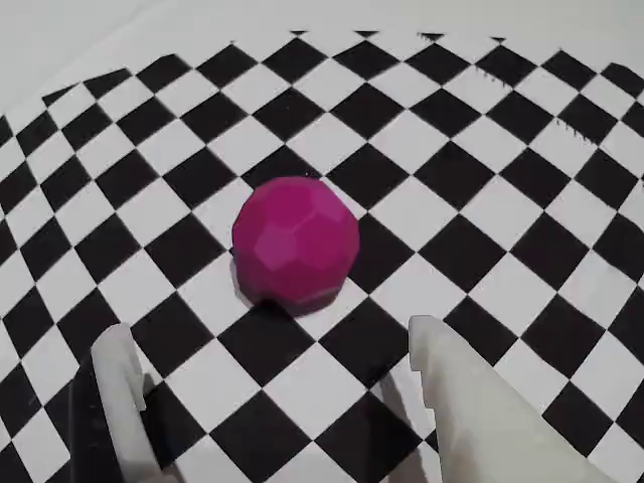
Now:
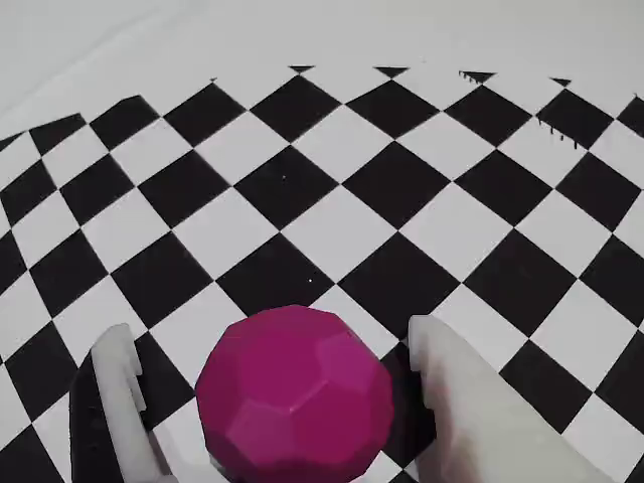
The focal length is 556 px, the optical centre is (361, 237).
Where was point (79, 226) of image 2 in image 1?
[135, 147]
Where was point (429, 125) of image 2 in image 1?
[392, 71]
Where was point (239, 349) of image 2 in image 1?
[263, 197]
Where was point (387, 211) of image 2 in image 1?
[361, 129]
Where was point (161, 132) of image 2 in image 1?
[194, 79]
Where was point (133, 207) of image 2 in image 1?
[176, 132]
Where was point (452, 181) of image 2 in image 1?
[407, 109]
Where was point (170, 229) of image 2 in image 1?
[205, 145]
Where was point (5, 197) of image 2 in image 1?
[66, 131]
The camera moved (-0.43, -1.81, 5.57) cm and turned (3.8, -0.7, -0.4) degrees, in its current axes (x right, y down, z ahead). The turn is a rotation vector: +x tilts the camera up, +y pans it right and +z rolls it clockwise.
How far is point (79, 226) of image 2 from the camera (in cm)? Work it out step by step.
In image 1: (135, 147)
Lens distortion: too large to triangulate
Depth by eye ≈ 13.2 cm
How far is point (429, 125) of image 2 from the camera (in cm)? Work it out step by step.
In image 1: (392, 71)
Lens distortion: too large to triangulate
Depth by eye ≈ 15.0 cm
